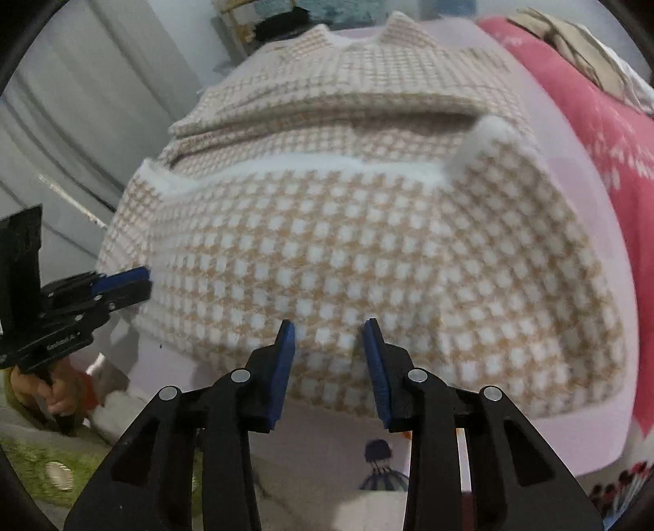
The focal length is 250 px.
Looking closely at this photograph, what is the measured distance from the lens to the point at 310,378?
117 mm

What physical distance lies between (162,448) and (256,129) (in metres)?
0.252

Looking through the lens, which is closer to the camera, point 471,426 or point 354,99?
point 471,426

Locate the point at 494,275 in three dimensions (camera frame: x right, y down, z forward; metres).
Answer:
(0.086, 0.004, 0.115)

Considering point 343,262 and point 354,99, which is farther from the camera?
point 354,99

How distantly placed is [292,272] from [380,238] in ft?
0.156

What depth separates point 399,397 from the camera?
0.069 m

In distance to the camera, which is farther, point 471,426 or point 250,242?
point 250,242

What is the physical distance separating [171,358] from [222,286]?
8.2 cm

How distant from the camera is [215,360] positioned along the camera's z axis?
0.427ft

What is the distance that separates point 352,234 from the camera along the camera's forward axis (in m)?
0.125

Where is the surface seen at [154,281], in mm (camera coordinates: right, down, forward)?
(-136, 10, 155)

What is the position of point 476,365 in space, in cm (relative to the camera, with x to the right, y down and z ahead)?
(6.7, 4.6, 9.9)

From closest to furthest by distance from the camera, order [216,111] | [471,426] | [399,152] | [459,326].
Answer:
[471,426], [459,326], [399,152], [216,111]

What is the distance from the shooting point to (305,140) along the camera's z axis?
0.591 ft

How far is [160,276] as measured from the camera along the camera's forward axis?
0.503 feet

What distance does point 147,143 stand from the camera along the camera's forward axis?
3.259 feet

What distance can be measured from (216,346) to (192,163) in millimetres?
213

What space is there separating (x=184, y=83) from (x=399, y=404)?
1.819m

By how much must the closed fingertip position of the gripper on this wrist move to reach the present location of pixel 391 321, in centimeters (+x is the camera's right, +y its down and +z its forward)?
(2.7, -1.1, -1.1)

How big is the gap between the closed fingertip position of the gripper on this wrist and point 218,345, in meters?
0.069

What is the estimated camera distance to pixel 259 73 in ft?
0.921

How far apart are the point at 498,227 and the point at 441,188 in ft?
0.140

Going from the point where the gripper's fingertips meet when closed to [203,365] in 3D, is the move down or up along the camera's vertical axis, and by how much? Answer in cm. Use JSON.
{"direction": "down", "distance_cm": 2.7}

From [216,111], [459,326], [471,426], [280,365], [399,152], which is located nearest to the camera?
[471,426]

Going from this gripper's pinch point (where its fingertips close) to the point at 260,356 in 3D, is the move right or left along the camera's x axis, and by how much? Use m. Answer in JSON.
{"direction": "left", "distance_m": 0.029}

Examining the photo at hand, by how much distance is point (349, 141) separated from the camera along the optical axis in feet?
0.576
